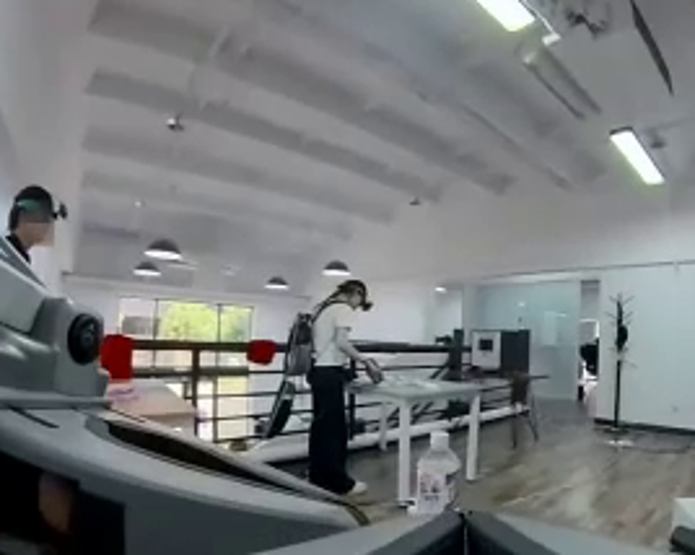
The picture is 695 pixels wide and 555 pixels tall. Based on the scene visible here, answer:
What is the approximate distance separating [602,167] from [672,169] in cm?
99.6

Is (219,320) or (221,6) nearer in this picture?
(221,6)

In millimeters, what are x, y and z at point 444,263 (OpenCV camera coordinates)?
(1591, -255, 6377)

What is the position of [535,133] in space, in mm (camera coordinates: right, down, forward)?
(2063, -1722, 4042)

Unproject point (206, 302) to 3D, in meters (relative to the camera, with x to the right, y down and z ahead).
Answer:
(-2.243, 0.361, 6.351)

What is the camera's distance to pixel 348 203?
6306 mm

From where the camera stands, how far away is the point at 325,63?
3677 millimetres

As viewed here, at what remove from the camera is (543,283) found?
16.733ft

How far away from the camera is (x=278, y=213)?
655.3 centimetres

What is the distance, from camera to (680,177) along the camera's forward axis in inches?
142.77

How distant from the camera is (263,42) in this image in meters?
3.46

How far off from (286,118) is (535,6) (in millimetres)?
3606

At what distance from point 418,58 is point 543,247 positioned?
11.037 feet

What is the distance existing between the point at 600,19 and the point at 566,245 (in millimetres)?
3826

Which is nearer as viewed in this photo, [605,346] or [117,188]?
[605,346]

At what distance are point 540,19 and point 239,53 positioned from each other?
288.0cm

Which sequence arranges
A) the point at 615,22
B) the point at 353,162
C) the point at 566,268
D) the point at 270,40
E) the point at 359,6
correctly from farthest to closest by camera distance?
the point at 353,162, the point at 566,268, the point at 270,40, the point at 359,6, the point at 615,22

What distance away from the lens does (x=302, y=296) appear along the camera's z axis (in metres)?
6.25

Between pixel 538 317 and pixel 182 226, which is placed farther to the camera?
pixel 182 226

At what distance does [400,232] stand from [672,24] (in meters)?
5.77

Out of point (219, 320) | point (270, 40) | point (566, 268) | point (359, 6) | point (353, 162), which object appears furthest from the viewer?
point (219, 320)

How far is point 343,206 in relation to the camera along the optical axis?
6.28 meters

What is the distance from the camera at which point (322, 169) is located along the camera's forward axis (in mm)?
5961
